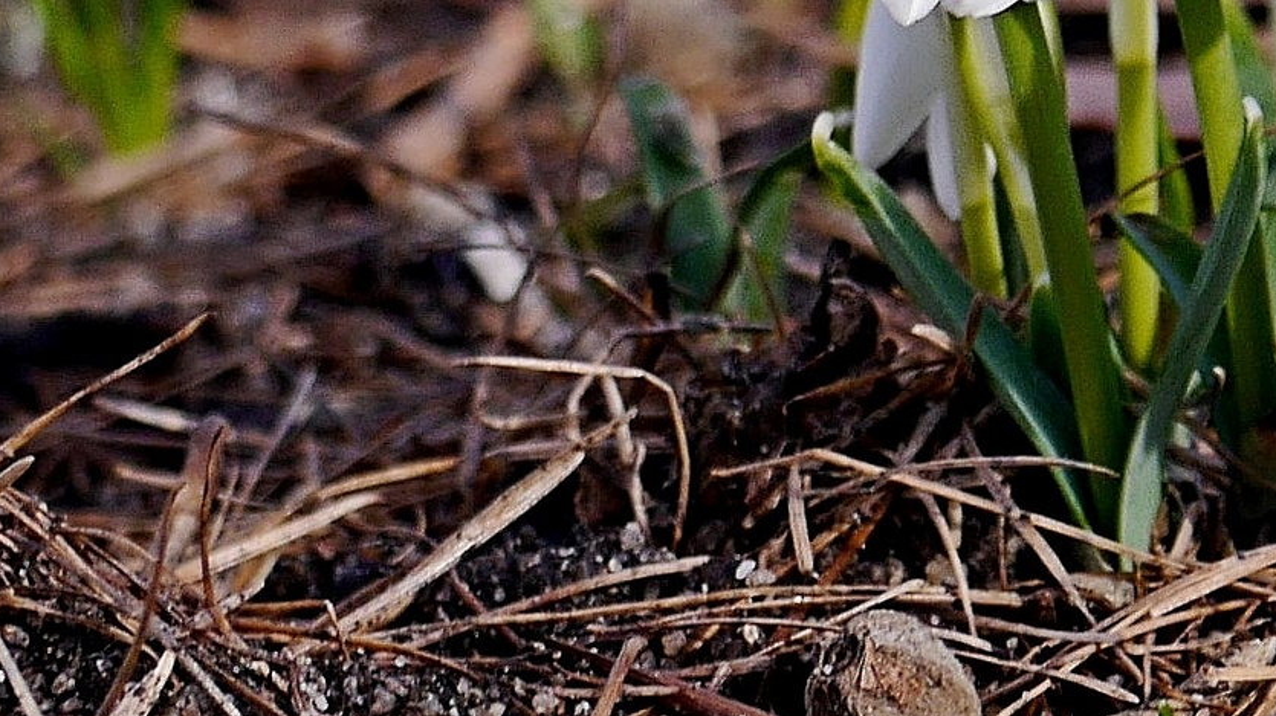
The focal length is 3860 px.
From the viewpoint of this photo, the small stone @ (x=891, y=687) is 24 cm away.
